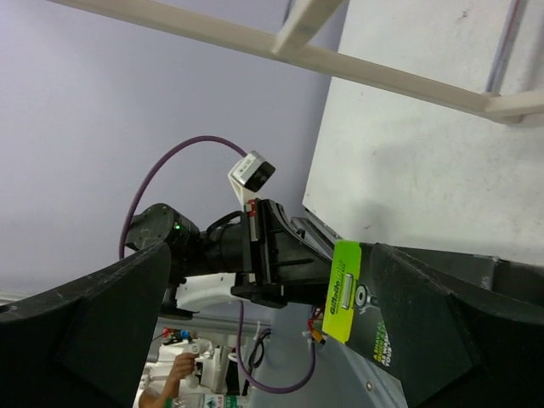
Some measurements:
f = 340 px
Between the shelf bar at pixel x=357, y=66 and the box at pixel x=347, y=291, which is at greater depth?
=> the box
So how far away from us is pixel x=395, y=80 in this picture? Use cm.
=> ~22.3cm
I want to know how far pixel x=487, y=38 is from the camera. Use cm.
=> ~29.3cm
